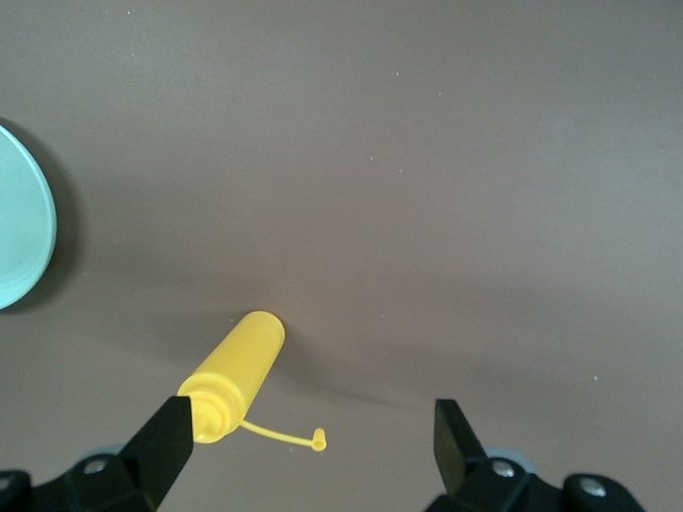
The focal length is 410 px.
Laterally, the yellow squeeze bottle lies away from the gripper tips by 6.8 cm left.
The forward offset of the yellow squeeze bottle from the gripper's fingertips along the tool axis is 10.2 cm.
